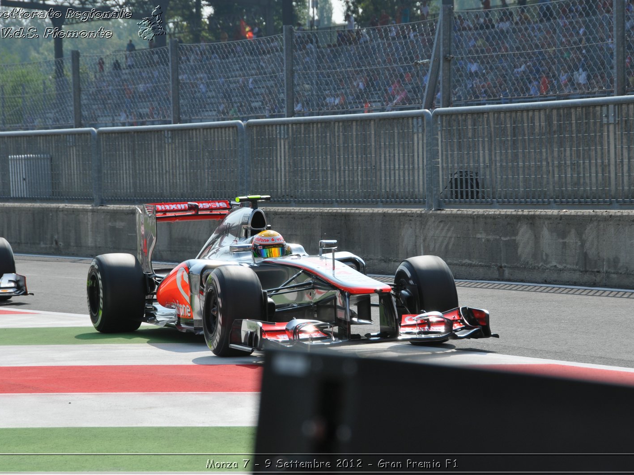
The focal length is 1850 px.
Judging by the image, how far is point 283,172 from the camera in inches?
1022

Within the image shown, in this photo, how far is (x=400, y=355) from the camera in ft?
40.8

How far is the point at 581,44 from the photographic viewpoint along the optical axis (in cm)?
2335

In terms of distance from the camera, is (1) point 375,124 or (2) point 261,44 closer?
(1) point 375,124

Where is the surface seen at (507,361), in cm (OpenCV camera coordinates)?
(127, 83, 1236)

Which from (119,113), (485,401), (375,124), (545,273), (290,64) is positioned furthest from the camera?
(119,113)

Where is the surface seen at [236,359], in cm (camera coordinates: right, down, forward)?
(-56, 86, 1303)

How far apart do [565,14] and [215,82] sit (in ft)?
29.4

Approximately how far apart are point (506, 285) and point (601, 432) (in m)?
17.7

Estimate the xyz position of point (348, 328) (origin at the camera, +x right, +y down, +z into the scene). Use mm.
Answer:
(213, 610, 12397)

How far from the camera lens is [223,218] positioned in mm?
16695

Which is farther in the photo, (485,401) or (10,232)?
(10,232)

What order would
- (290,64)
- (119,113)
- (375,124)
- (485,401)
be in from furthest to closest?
(119,113) > (290,64) > (375,124) > (485,401)

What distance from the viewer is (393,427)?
2898 millimetres

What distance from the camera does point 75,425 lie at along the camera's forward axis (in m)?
9.25

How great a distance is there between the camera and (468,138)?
871 inches

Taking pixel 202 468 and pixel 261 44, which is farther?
pixel 261 44

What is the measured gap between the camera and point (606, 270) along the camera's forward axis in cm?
1912

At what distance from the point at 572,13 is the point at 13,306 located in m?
8.41

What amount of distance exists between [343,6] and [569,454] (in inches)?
2530

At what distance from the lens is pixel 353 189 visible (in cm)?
2436

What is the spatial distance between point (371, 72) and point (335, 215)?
425 cm

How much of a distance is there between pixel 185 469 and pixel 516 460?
5.01 m
